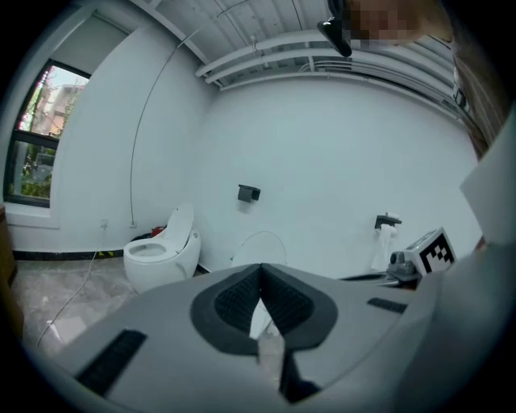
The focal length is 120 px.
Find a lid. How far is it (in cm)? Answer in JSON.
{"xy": [262, 247], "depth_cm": 71.5}
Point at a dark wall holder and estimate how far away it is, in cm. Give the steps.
Position in the image: (246, 193)
Endpoints: (239, 192), (259, 196)
Apparent size = √((259 − 239)² + (196 − 192)²) = 20 px
Actual size ≈ 17.5 cm
Depth = focal length × actual size ÷ apparent size = 120 × 17.5 ÷ 20 = 105.0 cm
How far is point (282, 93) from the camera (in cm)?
102.2
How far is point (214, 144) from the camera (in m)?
1.331
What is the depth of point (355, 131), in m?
0.745
